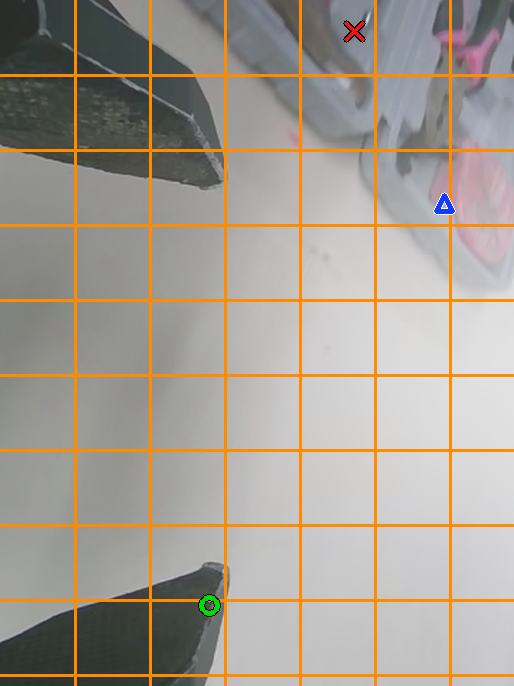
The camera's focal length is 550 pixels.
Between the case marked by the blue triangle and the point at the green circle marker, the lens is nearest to the point at the green circle marker.
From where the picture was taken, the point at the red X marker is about 8.6in away.
